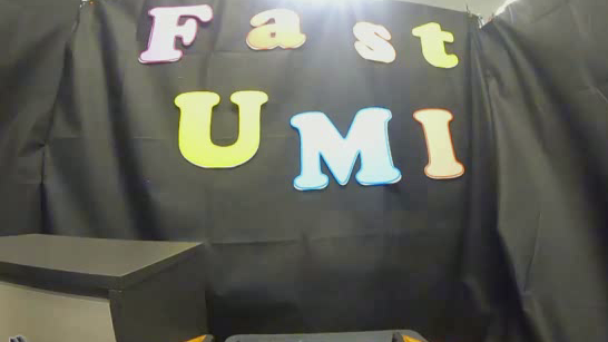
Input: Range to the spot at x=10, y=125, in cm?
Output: Approximately 89.1 centimetres.
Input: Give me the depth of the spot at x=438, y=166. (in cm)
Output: About 124.4 centimetres.
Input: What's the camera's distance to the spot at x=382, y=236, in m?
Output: Roughly 1.150 metres.
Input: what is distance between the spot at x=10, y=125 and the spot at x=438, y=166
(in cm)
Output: Just about 148.0 centimetres.
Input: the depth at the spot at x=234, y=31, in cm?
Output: Close to 132.6 centimetres.
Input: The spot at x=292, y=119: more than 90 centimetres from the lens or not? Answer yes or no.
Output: yes
